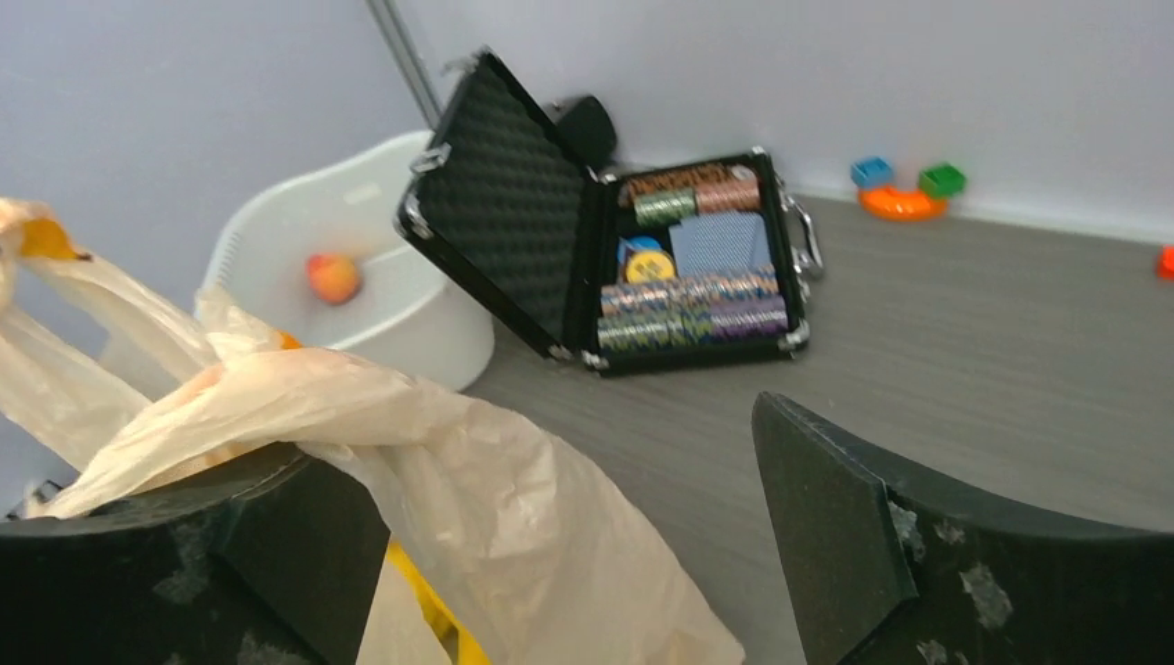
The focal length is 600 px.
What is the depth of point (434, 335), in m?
0.55
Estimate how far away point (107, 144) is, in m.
0.67
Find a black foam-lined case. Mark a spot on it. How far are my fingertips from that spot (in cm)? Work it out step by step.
Where the fingertips would meet: pixel (577, 402), depth ≈ 14.9 cm
Black foam-lined case: pixel (511, 214), depth ≈ 57.9 cm
Ahead = object depth - fingertip depth = 57.9 - 14.9 = 43.0 cm
Right of the fingertips ≈ -7.3 cm
Down from the fingertips ≈ -13.3 cm
Straight-line distance = sqrt(ahead^2 + right^2 + down^2) = sqrt(43.0^2 + (-7.3)^2 + (-13.3)^2) = 45.6 cm
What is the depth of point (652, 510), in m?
0.49
